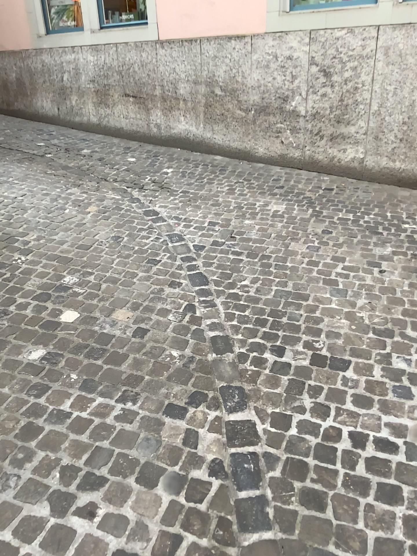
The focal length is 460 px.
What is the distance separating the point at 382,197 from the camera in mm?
4125

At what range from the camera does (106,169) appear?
4.85 metres

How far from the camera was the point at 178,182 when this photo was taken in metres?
4.52

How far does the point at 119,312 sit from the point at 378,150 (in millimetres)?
3044

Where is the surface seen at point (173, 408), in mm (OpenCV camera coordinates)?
(-142, 571, 1929)

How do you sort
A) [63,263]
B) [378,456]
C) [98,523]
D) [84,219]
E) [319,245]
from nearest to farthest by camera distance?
1. [98,523]
2. [378,456]
3. [63,263]
4. [319,245]
5. [84,219]

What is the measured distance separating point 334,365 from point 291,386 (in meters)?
0.25

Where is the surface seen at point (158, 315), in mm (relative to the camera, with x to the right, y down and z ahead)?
(-269, 236, 2531)

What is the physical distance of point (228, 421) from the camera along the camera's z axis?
186 cm

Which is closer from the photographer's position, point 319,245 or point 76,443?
point 76,443

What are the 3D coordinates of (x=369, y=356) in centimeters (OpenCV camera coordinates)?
(76, 39, 216)

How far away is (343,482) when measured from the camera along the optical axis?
1592 mm

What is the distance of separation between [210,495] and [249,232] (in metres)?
2.21

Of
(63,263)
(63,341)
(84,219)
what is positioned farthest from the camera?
(84,219)

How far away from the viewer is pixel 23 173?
15.0ft

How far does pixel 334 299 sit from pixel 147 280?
1124mm

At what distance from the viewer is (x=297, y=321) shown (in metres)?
2.44

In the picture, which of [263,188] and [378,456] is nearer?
[378,456]

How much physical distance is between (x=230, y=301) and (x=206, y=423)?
91cm

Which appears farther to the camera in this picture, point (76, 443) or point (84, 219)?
point (84, 219)

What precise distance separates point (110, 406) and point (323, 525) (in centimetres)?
94

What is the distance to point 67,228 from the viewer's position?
11.5 ft

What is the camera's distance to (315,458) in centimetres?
168
